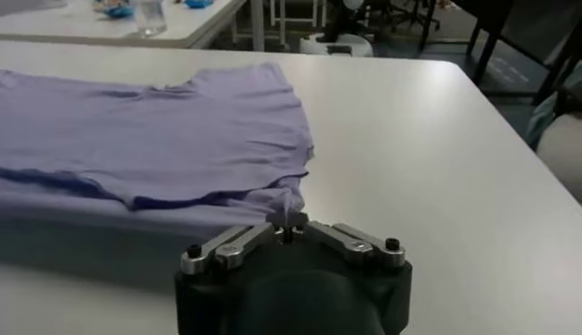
Checking the surface at (525, 53) against the surface at (249, 185), the farther from the camera turns out to be the surface at (525, 53).
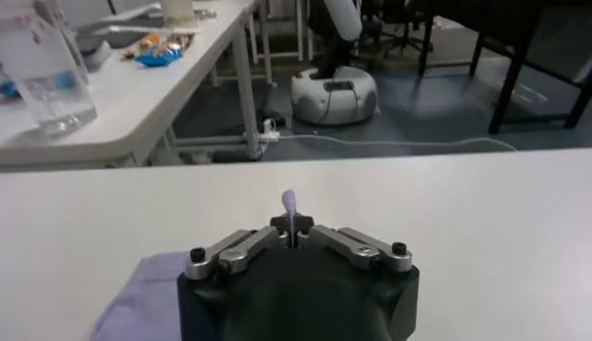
Checking the surface at (154, 56) against the surface at (141, 307), the farther from the camera turns out to be the surface at (154, 56).
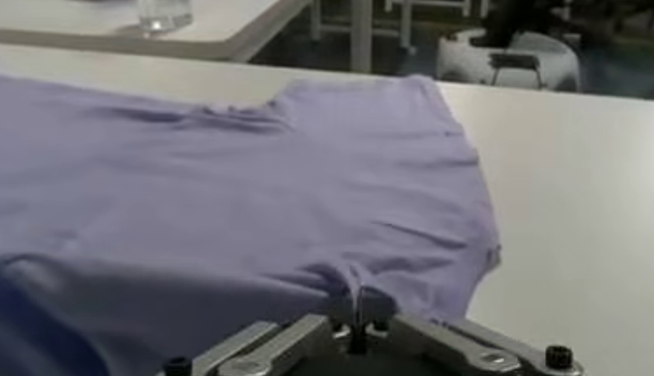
Checking the surface at (429, 67) against the surface at (133, 198), the farther from the camera turns out to be the surface at (429, 67).
